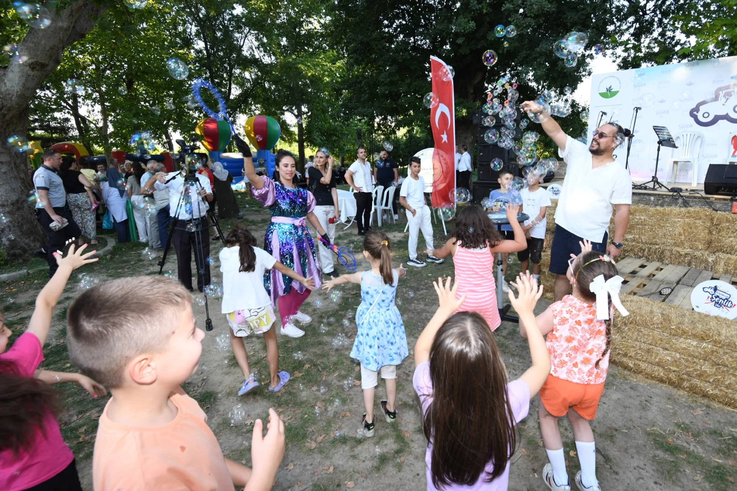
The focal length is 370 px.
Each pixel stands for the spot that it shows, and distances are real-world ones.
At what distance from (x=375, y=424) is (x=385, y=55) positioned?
16.6 meters

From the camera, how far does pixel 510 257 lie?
821 cm

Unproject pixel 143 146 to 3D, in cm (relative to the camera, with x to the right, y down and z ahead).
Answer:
(-422, -186, 698)

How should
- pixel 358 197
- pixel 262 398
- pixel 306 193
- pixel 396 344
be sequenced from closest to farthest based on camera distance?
pixel 396 344
pixel 262 398
pixel 306 193
pixel 358 197

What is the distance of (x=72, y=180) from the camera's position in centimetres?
897

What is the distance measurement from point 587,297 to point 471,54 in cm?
1681

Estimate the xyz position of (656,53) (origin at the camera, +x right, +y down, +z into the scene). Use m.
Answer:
(12.58, -8.38, 16.23)

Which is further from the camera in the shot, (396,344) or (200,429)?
(396,344)

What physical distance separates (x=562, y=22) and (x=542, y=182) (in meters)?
6.21

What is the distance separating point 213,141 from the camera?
546 inches

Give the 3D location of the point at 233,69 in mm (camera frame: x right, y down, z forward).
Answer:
(-8276, -10734, 22719)

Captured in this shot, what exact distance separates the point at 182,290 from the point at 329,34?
22403mm

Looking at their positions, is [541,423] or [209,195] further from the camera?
[209,195]

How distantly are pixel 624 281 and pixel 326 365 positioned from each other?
4.69m

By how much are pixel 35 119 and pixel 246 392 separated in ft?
86.7

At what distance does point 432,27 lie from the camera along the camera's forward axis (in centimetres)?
1538

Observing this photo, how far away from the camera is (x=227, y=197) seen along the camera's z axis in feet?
42.3

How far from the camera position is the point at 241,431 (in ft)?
11.1

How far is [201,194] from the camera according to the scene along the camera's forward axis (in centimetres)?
598

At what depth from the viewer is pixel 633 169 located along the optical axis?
13750 millimetres

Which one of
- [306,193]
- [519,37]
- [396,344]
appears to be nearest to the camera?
[396,344]

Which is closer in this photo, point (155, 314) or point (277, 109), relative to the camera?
point (155, 314)

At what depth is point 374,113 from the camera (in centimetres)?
1761
